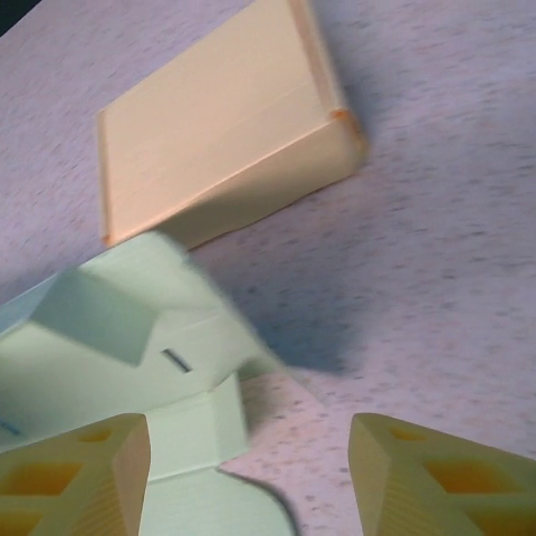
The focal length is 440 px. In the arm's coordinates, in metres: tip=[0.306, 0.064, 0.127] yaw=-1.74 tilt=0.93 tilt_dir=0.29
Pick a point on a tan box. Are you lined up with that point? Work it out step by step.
Tan box: at (218, 134)
Where the gripper would land, going straight down: (386, 431)
Error right in the image ≈ -0.058 m
Error up in the image ≈ 0.146 m
Image right, in the arm's axes = (cos(yaw), sin(yaw)) = (cos(-1.74), sin(-1.74)) = (-0.168, -0.986)
Image up, in the arm's axes = (-sin(yaw), cos(yaw)) = (0.986, -0.168)
Move = error right · image right + error up · image up = -0.058 · (-0.168, -0.986) + 0.146 · (0.986, -0.168) = (0.154, 0.033) m
Target = tip + move = (0.306, 0.064) + (0.154, 0.033) = (0.460, 0.097) m
Length of the move = √(0.154² + 0.033²) = 0.157 m
Lined up (within 0.02 m)? 0.157 ≥ 0.02, so no
